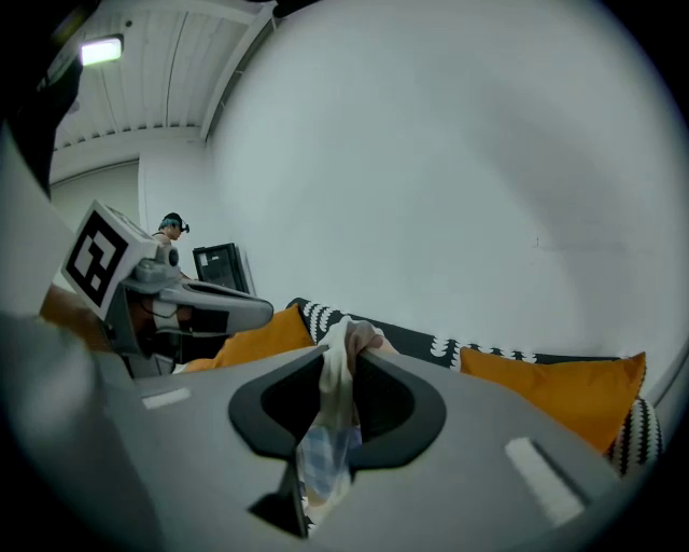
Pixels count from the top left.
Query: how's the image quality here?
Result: it's a bit soft and dim, with fisheye distortion and dark corners.
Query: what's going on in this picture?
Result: a gripper is holding up a piece of light fabric in front of a patterned seat with orange cushions, with another gripper-like device and a person off to the left.
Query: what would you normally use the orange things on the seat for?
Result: leaning or resting on
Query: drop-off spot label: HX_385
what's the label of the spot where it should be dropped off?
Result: HX_385
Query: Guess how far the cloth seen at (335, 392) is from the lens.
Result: About 9.4 cm
